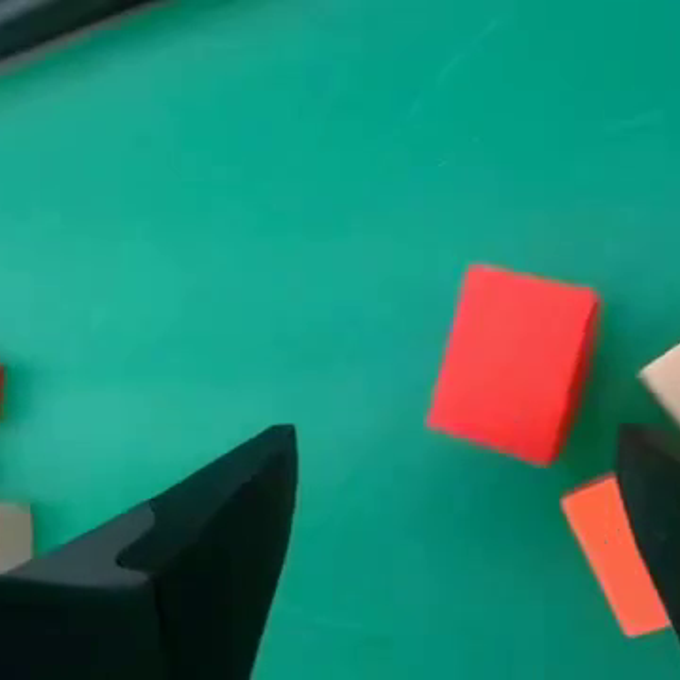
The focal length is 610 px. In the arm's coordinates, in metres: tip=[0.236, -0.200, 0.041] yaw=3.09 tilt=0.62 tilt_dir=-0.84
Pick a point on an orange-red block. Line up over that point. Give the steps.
Orange-red block: at (592, 507)
Spot straight below the gripper: (492, 436)
Offset right in the picture ≈ 0.019 m
Offset up in the picture ≈ -0.015 m
Picture right, in the arm's axes = (cos(yaw), sin(yaw)) = (cos(3.09), sin(3.09)) = (-0.999, 0.052)
Picture up, in the arm's axes = (-sin(yaw), cos(yaw)) = (-0.052, -0.999)
Move = offset right × picture right + offset up × picture up = 0.019 × (-0.999, 0.052) + (-0.015) × (-0.052, -0.999) = (-0.018, 0.016) m
Goal = tip + move = (0.236, -0.200) + (-0.018, 0.016) = (0.218, -0.184) m
Distance to move = √((-0.018)² + 0.016²) = 0.024 m
Lined up to begin with (within 0.02 m)? 0.024 ≥ 0.02, so no
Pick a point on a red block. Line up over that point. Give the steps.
Red block: at (520, 342)
Spot straight below the gripper: (492, 436)
Offset right in the picture ≈ 0.006 m
Offset up in the picture ≈ 0.019 m
Picture right, in the arm's axes = (cos(yaw), sin(yaw)) = (cos(3.09), sin(3.09)) = (-0.999, 0.052)
Picture up, in the arm's axes = (-sin(yaw), cos(yaw)) = (-0.052, -0.999)
Move = offset right × picture right + offset up × picture up = 0.006 × (-0.999, 0.052) + 0.019 × (-0.052, -0.999) = (-0.007, -0.019) m
Goal = tip + move = (0.236, -0.200) + (-0.007, -0.019) = (0.229, -0.219) m
Distance to move = √((-0.007)² + (-0.019)²) = 0.02025 m
Lined up to begin with (within 0.02 m)? 0.02025 ≥ 0.02, so no
